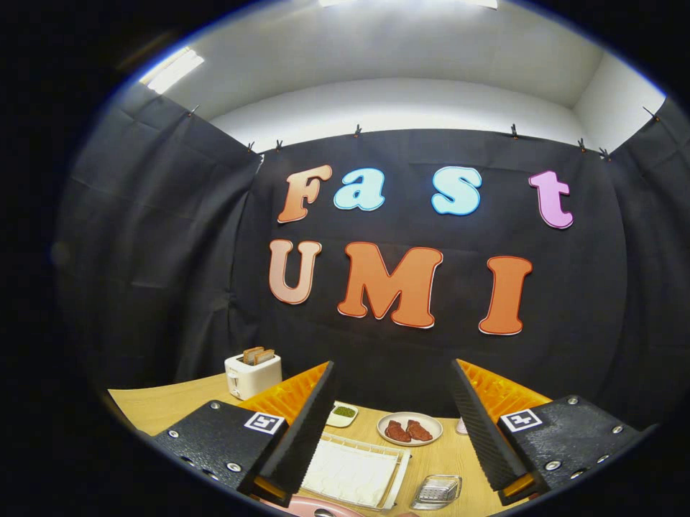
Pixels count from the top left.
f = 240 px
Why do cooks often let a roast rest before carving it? Resting helps the meat hold on to more of its juices when it is cut.
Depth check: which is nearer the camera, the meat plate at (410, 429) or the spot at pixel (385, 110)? the meat plate at (410, 429)
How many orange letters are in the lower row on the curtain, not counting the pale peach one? There are two orange letters in the lower row, M and I.
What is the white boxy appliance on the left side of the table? It is a toaster.
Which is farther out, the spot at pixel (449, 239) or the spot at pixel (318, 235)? the spot at pixel (318, 235)
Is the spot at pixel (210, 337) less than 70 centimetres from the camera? nope
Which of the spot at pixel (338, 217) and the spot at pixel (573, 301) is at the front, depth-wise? the spot at pixel (573, 301)
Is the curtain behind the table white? No, the curtain behind the table is black.
